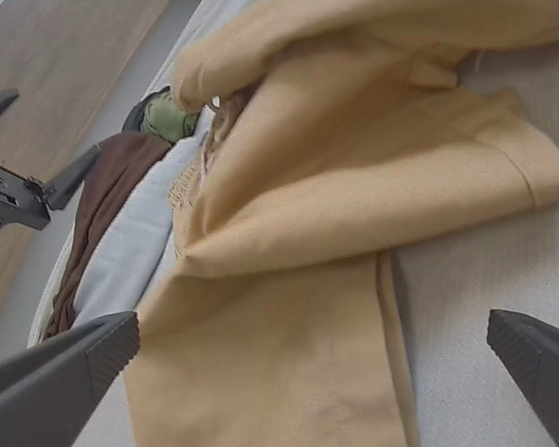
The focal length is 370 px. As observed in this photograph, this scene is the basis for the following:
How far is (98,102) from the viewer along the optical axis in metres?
0.906

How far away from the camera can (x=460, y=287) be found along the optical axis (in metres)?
0.124

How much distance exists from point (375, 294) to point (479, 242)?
0.145 ft

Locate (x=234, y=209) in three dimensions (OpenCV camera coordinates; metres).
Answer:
(-0.020, -0.006, 0.171)

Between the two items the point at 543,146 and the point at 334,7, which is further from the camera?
the point at 334,7

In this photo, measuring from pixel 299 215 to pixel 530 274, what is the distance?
80 mm

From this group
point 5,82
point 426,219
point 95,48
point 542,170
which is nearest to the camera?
point 542,170

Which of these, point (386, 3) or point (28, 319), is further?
point (28, 319)

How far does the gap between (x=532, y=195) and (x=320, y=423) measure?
10.9cm

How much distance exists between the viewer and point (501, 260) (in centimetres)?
11.5

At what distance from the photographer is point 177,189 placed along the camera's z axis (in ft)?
1.195

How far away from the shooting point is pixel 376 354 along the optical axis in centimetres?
13.4

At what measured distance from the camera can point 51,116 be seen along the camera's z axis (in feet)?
2.742

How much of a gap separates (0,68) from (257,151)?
983mm

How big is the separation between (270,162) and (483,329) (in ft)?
0.342

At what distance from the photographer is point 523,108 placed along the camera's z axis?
11.9 cm

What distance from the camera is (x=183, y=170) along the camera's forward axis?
36.6cm

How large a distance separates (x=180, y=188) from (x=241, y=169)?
21.4cm

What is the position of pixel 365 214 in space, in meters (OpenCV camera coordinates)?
(0.029, -0.002, 0.126)

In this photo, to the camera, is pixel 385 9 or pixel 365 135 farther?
pixel 365 135

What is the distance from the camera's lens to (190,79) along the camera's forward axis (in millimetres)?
240

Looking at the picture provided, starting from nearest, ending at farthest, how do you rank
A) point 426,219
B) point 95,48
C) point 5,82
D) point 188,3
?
point 426,219
point 5,82
point 95,48
point 188,3

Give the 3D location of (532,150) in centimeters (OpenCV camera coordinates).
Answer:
(8.1, -2.0, 10.3)
